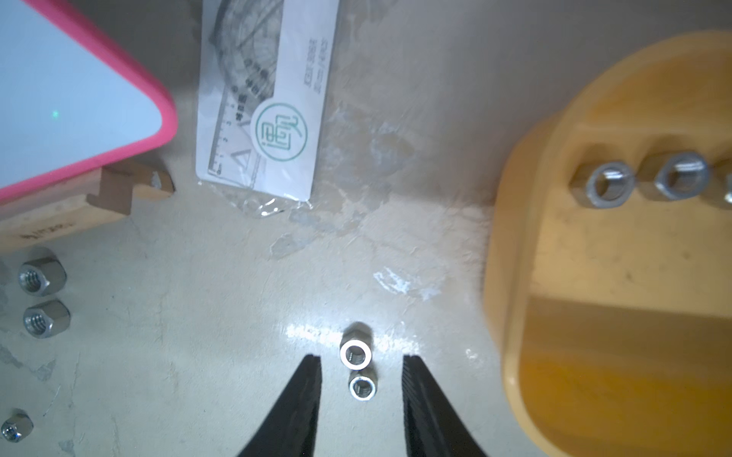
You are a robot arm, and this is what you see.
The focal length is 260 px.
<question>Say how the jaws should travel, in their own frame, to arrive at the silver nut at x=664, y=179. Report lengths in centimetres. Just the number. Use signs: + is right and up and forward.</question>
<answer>16.1, 4.8, 7.2</answer>
